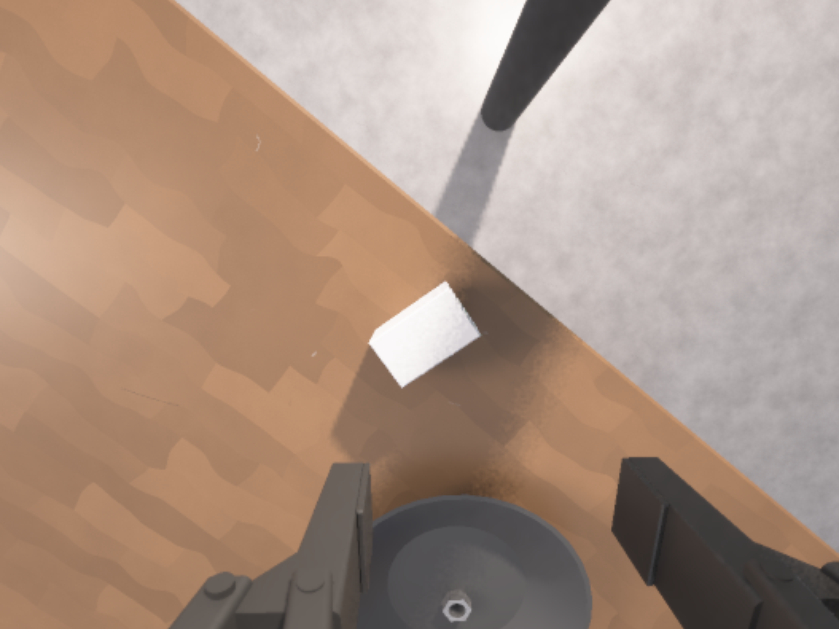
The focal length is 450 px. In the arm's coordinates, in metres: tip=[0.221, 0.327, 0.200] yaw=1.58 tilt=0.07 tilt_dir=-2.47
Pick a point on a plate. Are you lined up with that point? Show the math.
Plate: at (502, 588)
Spot straight below the gripper: (458, 359)
Offset right in the picture ≈ 0.030 m
Offset up in the picture ≈ -0.151 m
Picture right, in the arm's axes = (cos(yaw), sin(yaw)) = (cos(1.58), sin(1.58)) = (-0.009, 1.000)
Picture up, in the arm's axes = (-sin(yaw), cos(yaw)) = (-1.000, -0.009)
Move = offset right × picture right + offset up × picture up = 0.030 × (-0.009, 1.000) + (-0.151) × (-1.000, -0.009) = (0.151, 0.031) m
Target = tip + move = (0.221, 0.327) + (0.151, 0.031) = (0.372, 0.358) m
Length of the move = √(0.151² + 0.031²) = 0.154 m
Lined up (within 0.02 m)? 0.154 ≥ 0.02, so no
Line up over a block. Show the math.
Block: at (424, 335)
Spot straight below the gripper: (458, 359)
Offset right in the picture ≈ -0.019 m
Offset up in the picture ≈ 0.022 m
Picture right, in the arm's axes = (cos(yaw), sin(yaw)) = (cos(1.58), sin(1.58)) = (-0.009, 1.000)
Picture up, in the arm's axes = (-sin(yaw), cos(yaw)) = (-1.000, -0.009)
Move = offset right × picture right + offset up × picture up = -0.019 × (-0.009, 1.000) + 0.022 × (-1.000, -0.009) = (-0.022, -0.019) m
Target = tip + move = (0.221, 0.327) + (-0.022, -0.019) = (0.199, 0.308) m
Length of the move = √((-0.022)² + (-0.019)²) = 0.029 m
Already lined up (within 0.02 m)? 0.029 ≥ 0.02, so no
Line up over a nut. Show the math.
Nut: at (456, 612)
Spot straight below the gripper: (458, 359)
Offset right in the picture ≈ 0.000 m
Offset up in the picture ≈ -0.166 m
Picture right, in the arm's axes = (cos(yaw), sin(yaw)) = (cos(1.58), sin(1.58)) = (-0.009, 1.000)
Picture up, in the arm's axes = (-sin(yaw), cos(yaw)) = (-1.000, -0.009)
Move = offset right × picture right + offset up × picture up = 0.000 × (-0.009, 1.000) + (-0.166) × (-1.000, -0.009) = (0.166, 0.001) m
Target = tip + move = (0.221, 0.327) + (0.166, 0.001) = (0.387, 0.328) m
Length of the move = √(0.166² + 0.001²) = 0.166 m
Already lined up (within 0.02 m)? 0.166 ≥ 0.02, so no
